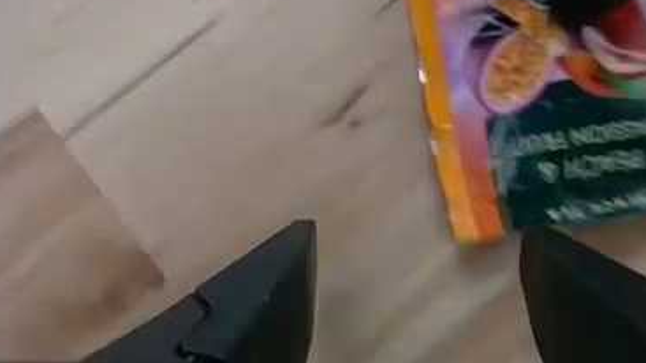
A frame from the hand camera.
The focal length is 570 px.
Sideways and up-down adjustment to point the claw at the orange-red tea packet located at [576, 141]?
(1) 3.3cm right and 1.5cm up (2) 3.3cm left and 1.5cm up
Answer: 1
Estimate how much forward motion is left before the fingertips come level with the orange-red tea packet.
(1) 2.2cm (2) 3.3cm
Answer: 1
